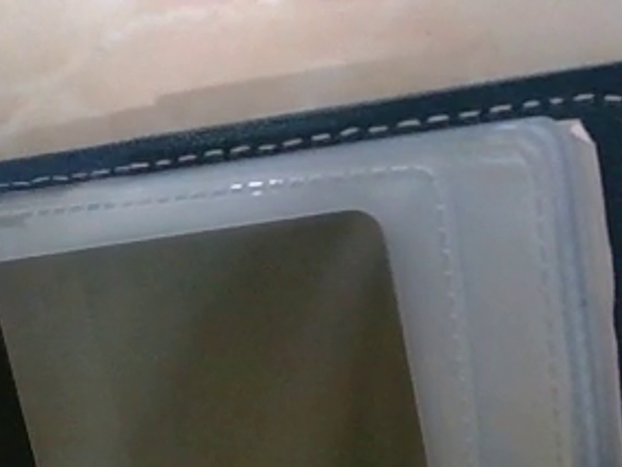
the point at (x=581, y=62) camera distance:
8 centimeters
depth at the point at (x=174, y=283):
9 centimeters
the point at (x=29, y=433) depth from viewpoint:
10 centimeters
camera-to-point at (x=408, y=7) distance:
9 centimeters
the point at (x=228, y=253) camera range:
9 centimeters
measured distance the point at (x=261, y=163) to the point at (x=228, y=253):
1 centimeter
